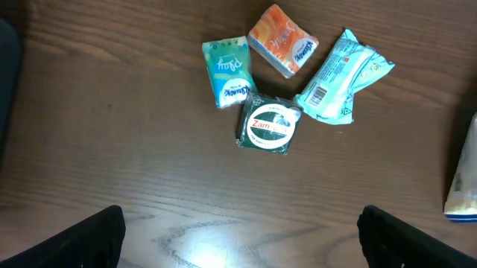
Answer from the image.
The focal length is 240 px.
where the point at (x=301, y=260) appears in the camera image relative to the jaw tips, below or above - Below
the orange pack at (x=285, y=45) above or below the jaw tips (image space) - Above
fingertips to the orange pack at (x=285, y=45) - 5.3 cm right / 4.2 cm up / 23.0 cm forward
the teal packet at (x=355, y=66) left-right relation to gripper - Right
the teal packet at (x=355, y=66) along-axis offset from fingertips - 22.6 cm
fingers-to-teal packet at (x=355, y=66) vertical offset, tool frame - 1.8 cm up
